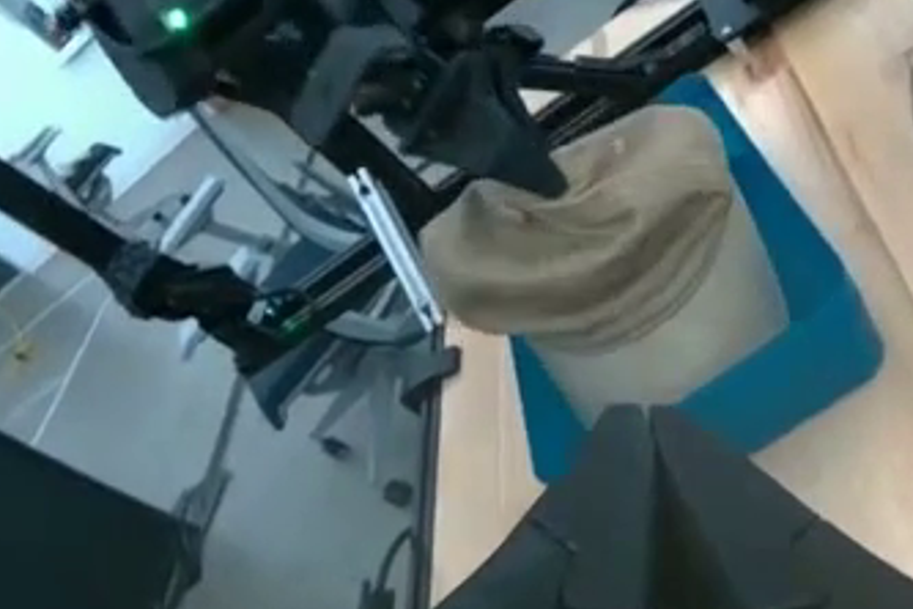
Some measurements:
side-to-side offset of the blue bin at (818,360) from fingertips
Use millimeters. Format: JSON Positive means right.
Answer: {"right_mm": 111}
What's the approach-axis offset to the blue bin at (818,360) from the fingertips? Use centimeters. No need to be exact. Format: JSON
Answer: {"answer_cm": 29}
